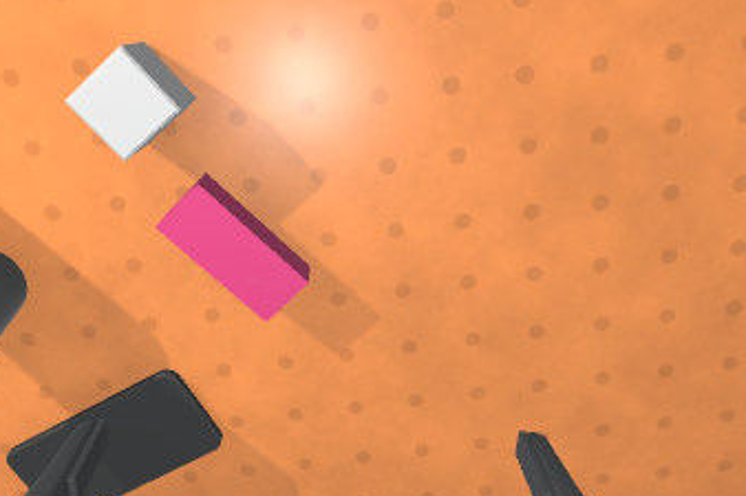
[request] Tell me how far the end effector's fingertips are from the block at x=235, y=248. Reply in plain English.
[reply] The block at x=235, y=248 is 24.8 centimetres away.
[request] Does the phone at x=140, y=439 appear on the left or right relative to the tool tip? Reply in plain English.
[reply] Left, as far as I can tell.
[request] Find the left/right offset of the cube at x=131, y=98 relative to the tips of the gripper. Reply in plain English.
[reply] Maybe 9.8 centimetres to the left.
[request] from the fingertips, is the spot at x=93, y=351 under 80 centimetres away
Answer yes or no.
[reply] Yes.
